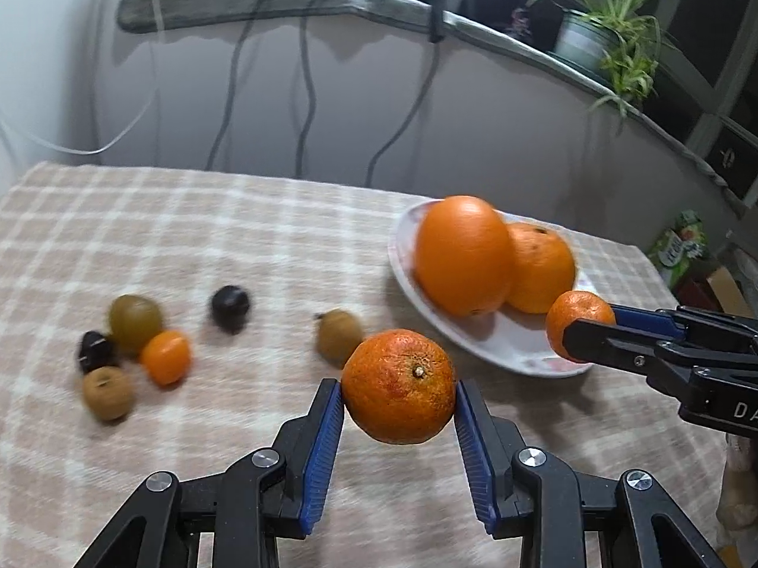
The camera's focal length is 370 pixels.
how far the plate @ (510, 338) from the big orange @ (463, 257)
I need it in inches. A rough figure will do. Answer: 3 inches
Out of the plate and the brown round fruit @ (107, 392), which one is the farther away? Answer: the plate
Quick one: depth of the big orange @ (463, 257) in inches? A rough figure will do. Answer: 8 inches
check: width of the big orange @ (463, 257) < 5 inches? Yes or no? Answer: yes
